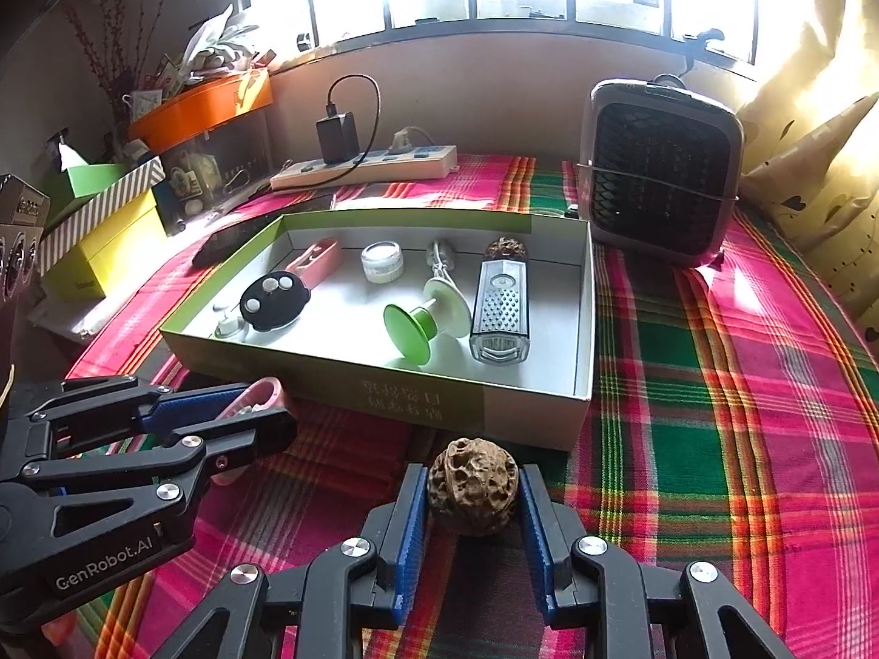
Query: Depth to the power strip, please. [inches] Digits only.
Result: 15.3
Query: To grasp the brown walnut, what opening width is needed, in inches? Digits only.
Result: 1.1
Query: How far does the brown walnut lie from the point of view of this shot, in inches? Digits only.
Result: 4.0
Query: Tell me which of the dark heater and the plaid cloth sits nearer to the lens.
Result: plaid cloth
